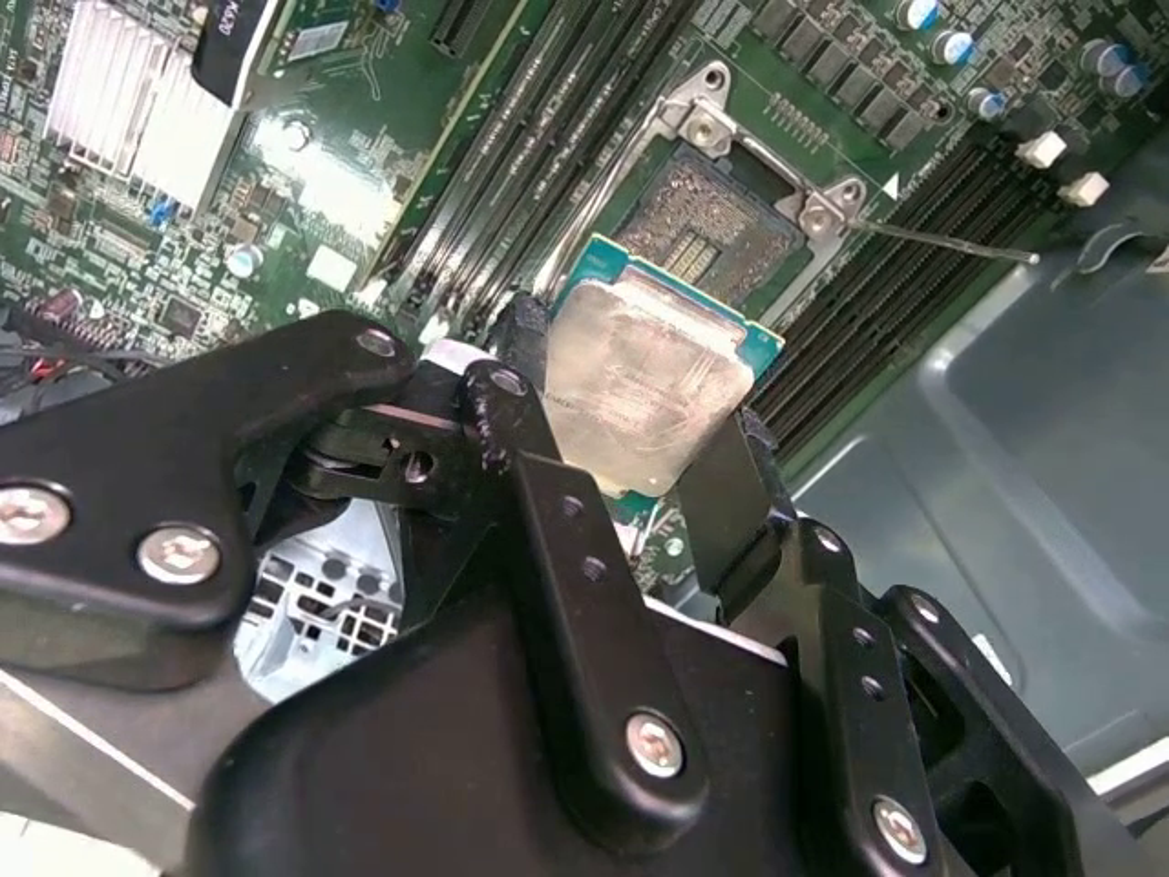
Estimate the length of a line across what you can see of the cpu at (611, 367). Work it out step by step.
Physical span ≈ 4.0 cm
Edge pixels: (549, 332), (716, 426)
Apparent span = √((716 - 549)² + (426 - 332)²) = 192 px
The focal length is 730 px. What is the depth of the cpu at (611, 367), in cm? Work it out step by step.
Distance = focal length · physical span / apparent span = 730 · 4.0 / 192 = 15.2 cm
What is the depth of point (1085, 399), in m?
0.199
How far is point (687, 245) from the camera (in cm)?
23.1
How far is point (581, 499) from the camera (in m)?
0.089
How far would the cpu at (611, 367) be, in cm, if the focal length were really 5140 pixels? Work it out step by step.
Distance = focal length · physical span / apparent span = 5140 · 4.0 / 192 = 107.1 cm
